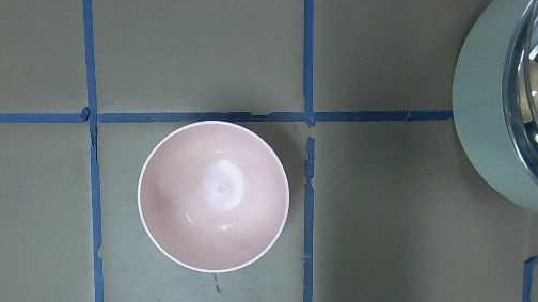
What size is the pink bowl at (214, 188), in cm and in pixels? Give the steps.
Actual span ≈ 14.7 cm
Edge pixels: (138, 196), (288, 196)
Span in the image = 288 - 138 = 150 px
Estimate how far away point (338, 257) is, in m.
0.550
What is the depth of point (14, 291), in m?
0.575
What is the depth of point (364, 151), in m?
0.536
